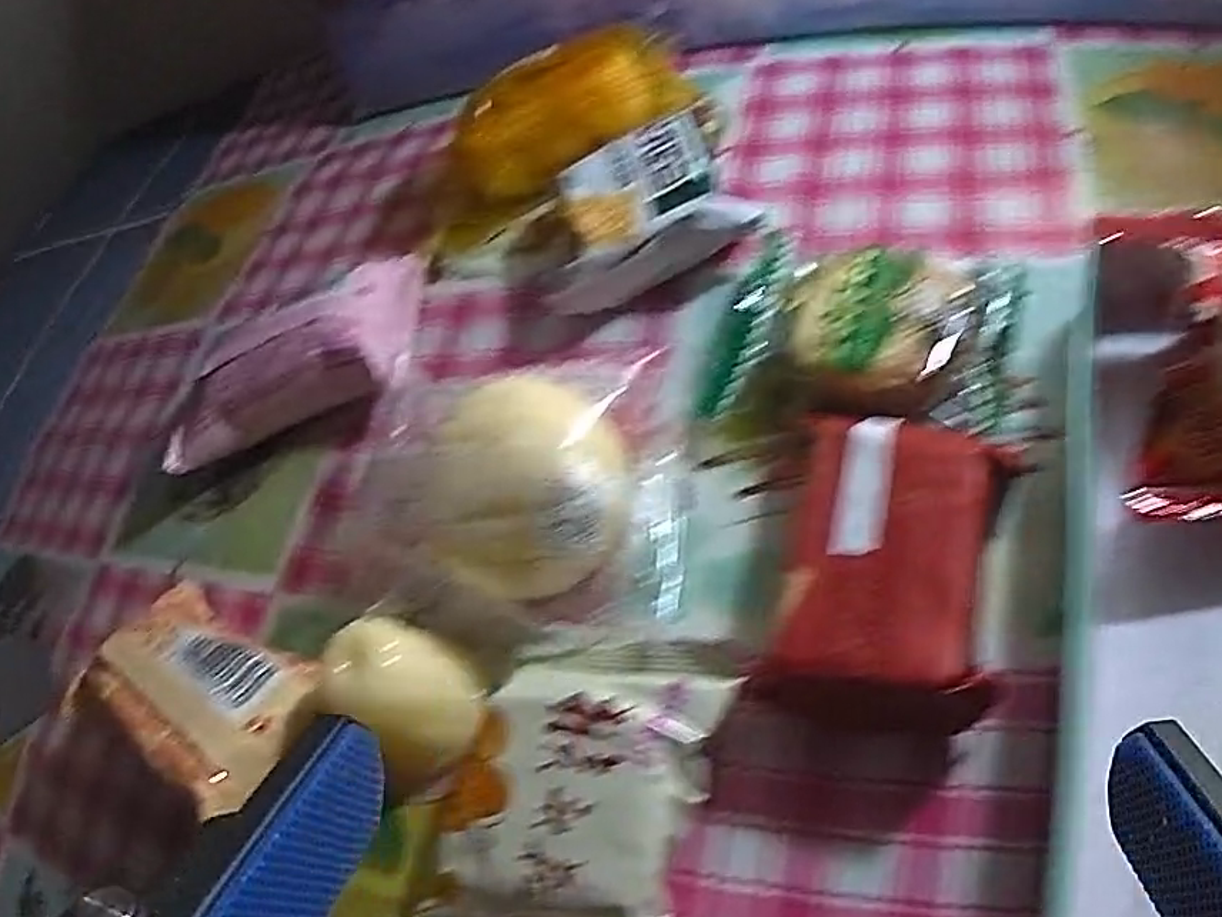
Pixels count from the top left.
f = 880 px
<question>Gust hitting the dark red pack at [887, 559] on its centre-facing side: would it move right or left in the photo?</question>
<answer>right</answer>
<question>If this photo were printed on thin paper and held up to a light, would the dark red pack at [887, 559] look to the right or left of the white flowered pack at [566, 829] when seen from the front?</question>
<answer>right</answer>
